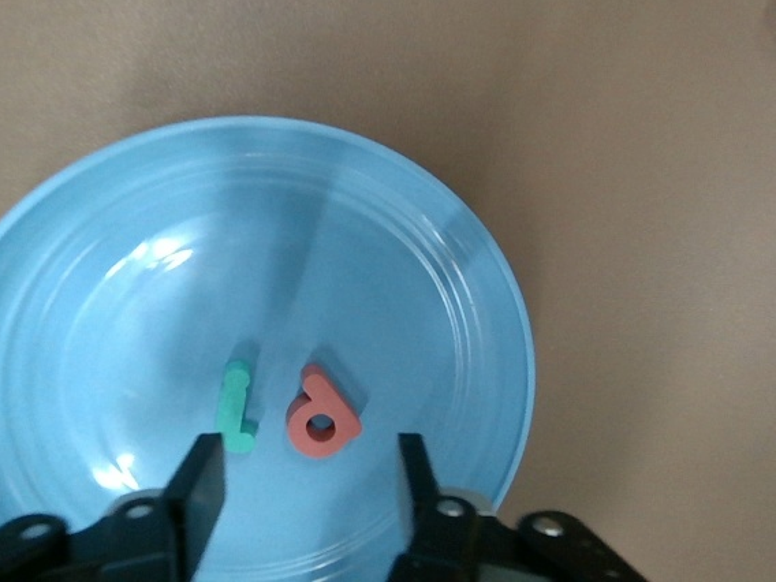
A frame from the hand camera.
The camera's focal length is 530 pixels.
### For the fingers to point straight at the blue plate near 276,243, how much horizontal and vertical travel is needed? Reply in plain English.
Getting the TCP in line with the blue plate near 276,243 takes 1 cm to the left and 7 cm up.

### how much further forward from fingertips to the blue plate near 276,243
Reply in plain English.
The gripper's remaining advance to be level with the blue plate near 276,243 is 3 cm.

